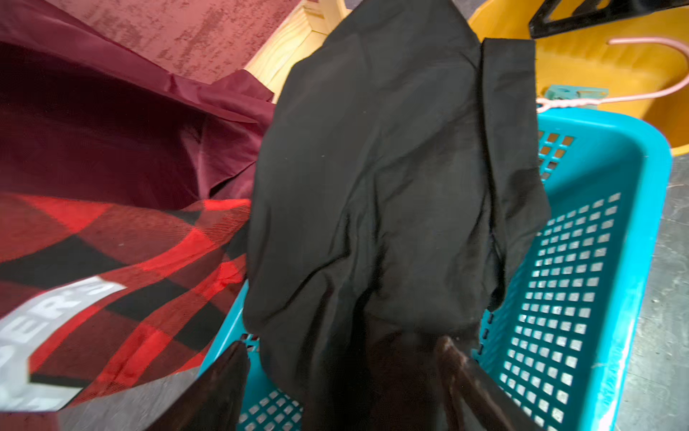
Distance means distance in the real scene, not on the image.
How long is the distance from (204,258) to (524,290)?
11.42 inches

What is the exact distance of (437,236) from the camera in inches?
7.02

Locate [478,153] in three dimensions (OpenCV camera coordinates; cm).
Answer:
(10.6, -4.4, 18.8)

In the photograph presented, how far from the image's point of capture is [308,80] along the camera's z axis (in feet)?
0.678

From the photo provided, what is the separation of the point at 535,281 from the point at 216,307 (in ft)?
1.006

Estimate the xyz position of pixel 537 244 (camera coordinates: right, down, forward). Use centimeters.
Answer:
(20.1, 3.0, 24.7)

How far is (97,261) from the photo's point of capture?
11.5 cm

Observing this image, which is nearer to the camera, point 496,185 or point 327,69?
point 496,185

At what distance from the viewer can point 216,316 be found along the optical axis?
23.9 centimetres

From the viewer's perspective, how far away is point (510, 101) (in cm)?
19.4

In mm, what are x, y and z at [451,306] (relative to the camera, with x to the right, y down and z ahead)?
(76, 60, 167)

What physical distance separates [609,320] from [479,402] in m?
0.146

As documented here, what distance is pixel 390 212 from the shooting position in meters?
0.186

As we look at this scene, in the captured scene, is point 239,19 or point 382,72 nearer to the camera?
point 382,72

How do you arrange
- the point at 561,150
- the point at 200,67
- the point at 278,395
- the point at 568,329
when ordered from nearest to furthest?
1. the point at 568,329
2. the point at 561,150
3. the point at 278,395
4. the point at 200,67

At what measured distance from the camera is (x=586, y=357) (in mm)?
147

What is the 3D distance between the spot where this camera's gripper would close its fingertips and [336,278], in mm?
82

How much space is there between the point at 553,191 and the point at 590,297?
0.371ft

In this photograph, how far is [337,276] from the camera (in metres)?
0.178

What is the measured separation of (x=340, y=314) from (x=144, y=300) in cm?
14.6

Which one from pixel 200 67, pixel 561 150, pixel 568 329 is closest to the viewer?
pixel 568 329

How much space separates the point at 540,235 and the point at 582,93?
0.574 ft

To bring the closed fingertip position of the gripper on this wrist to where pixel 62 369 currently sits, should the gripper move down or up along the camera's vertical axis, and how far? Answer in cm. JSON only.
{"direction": "down", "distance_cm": 4.0}

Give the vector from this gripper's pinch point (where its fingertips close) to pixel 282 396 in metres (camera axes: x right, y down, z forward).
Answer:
(-0.060, 0.123, 0.150)

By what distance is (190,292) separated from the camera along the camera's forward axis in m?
0.207

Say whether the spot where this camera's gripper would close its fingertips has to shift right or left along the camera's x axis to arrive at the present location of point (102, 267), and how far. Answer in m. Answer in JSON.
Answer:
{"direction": "left", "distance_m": 0.118}

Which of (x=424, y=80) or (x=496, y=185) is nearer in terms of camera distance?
(x=496, y=185)
